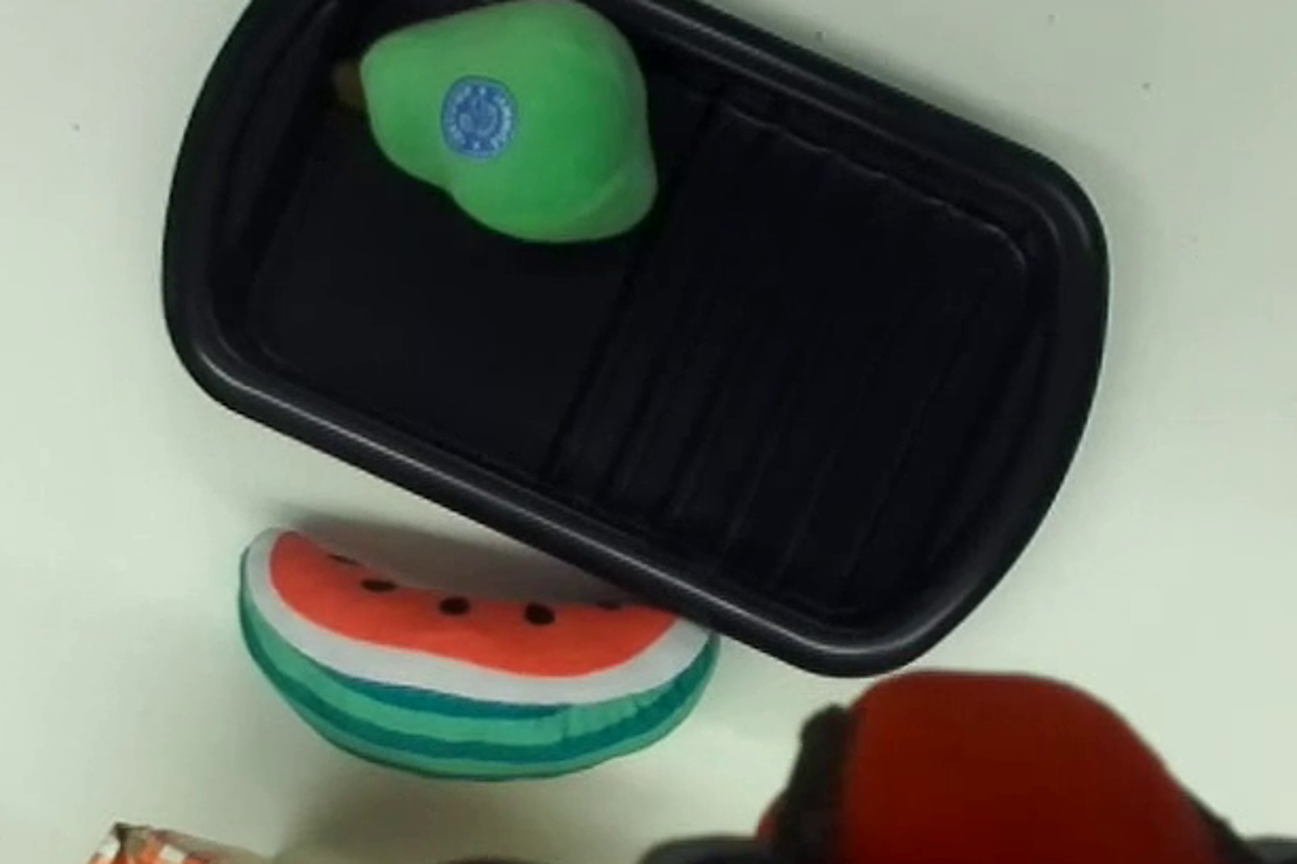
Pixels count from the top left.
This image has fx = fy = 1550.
(1) Which word should go in the gap of 'in real life, the black tray at pixel (746, 402) is ___ than the green toy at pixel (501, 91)', smaller or bigger?
Solution: bigger
(2) Which of the black tray at pixel (746, 402) or the green toy would throw a shadow covering less area if both stood equally far from a single light?
Solution: the green toy
